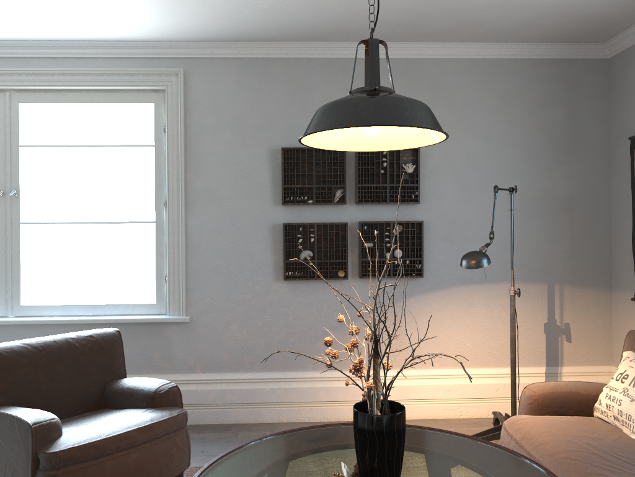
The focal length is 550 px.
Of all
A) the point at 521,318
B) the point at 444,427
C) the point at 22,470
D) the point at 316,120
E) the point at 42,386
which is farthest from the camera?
the point at 521,318

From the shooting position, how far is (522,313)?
4088 millimetres

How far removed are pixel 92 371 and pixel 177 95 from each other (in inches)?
78.3

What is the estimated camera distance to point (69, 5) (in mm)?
3294

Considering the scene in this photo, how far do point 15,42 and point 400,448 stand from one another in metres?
3.78

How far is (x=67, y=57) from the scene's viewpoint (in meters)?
3.97

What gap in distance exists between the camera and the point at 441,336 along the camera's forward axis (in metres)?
4.06

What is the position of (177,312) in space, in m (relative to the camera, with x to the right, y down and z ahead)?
(-1.01, 0.56, 3.97)

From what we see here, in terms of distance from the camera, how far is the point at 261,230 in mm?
4018

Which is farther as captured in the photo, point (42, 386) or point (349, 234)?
point (349, 234)

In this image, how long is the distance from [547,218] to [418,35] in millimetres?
1643

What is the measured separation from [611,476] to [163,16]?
3.39 meters

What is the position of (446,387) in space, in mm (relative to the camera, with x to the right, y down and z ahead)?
(941, 1112, 4021)

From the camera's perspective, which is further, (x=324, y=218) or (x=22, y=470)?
(x=324, y=218)

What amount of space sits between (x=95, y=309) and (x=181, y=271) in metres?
0.70

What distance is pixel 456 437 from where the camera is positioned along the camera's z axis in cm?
232

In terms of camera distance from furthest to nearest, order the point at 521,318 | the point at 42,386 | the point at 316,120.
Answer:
1. the point at 521,318
2. the point at 42,386
3. the point at 316,120

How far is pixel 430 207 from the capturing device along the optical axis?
13.3ft

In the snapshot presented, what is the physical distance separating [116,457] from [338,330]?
6.23 feet

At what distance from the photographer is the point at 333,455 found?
7.04 feet

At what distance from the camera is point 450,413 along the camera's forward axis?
4026 millimetres

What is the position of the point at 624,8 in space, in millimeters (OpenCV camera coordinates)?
(1910, -1406, 3418)

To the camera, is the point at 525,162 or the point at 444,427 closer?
the point at 444,427
